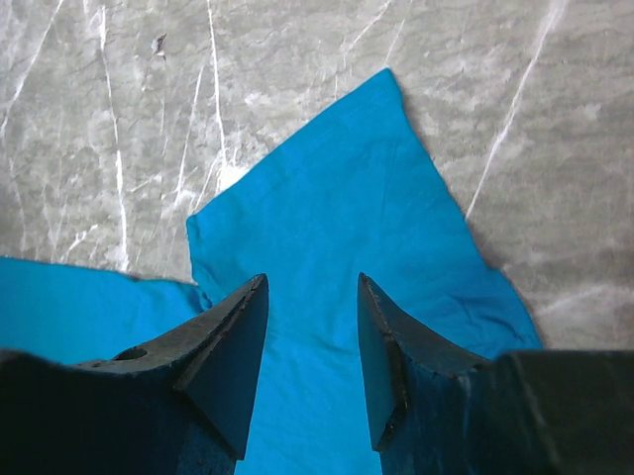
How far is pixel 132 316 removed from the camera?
316 mm

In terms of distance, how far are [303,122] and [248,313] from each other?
0.547ft

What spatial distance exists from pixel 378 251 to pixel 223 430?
0.165 m

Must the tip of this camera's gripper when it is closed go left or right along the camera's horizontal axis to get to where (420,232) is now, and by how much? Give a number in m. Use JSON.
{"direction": "right", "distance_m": 0.061}

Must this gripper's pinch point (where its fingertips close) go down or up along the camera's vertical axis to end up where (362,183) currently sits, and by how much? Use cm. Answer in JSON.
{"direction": "up", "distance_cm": 5.0}

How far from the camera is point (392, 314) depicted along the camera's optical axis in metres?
0.102

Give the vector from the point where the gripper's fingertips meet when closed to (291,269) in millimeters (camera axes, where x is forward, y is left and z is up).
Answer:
(111, 17, -4)

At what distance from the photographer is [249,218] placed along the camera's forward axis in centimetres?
26.7

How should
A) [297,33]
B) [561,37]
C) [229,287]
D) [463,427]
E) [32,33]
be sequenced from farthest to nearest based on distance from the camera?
[32,33]
[229,287]
[297,33]
[561,37]
[463,427]

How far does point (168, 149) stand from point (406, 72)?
0.178m

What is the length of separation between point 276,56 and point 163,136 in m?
0.105

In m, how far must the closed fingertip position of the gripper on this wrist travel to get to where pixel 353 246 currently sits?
0.098

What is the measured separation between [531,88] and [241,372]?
200 mm

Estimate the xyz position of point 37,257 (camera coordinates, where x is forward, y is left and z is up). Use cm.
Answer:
(35.1, 26.2, -2.0)

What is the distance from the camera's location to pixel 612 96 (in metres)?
0.191

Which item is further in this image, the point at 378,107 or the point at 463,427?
the point at 378,107

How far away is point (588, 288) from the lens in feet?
0.666

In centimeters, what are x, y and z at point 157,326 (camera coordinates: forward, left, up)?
(30.7, 13.3, -7.2)

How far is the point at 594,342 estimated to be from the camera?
0.205 meters

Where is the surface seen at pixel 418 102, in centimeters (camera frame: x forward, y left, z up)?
(22.4, -5.4, 7.7)

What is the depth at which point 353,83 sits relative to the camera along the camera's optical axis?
236mm

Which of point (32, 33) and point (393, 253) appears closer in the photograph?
point (393, 253)

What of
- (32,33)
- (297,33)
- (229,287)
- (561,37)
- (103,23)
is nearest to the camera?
(561,37)

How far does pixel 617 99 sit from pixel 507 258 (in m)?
0.095

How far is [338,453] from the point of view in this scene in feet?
0.856

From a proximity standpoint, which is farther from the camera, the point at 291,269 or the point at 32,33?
the point at 32,33

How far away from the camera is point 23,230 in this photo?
354 mm
